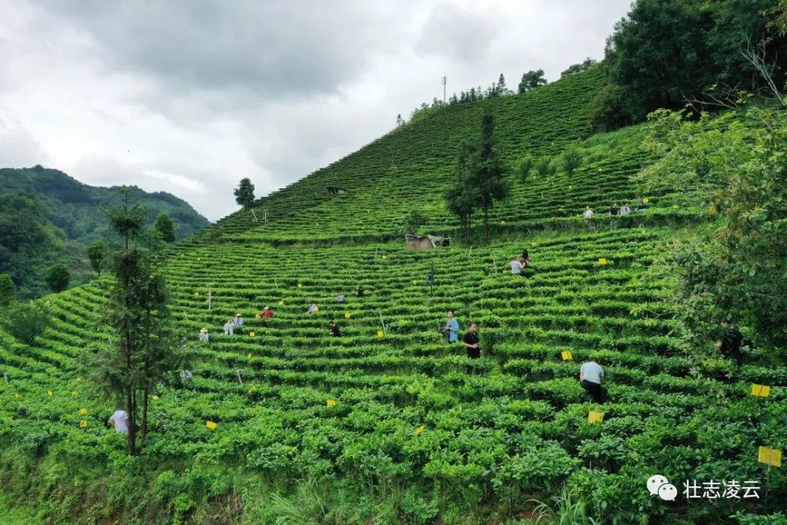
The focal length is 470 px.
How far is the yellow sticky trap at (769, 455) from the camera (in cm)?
608.6
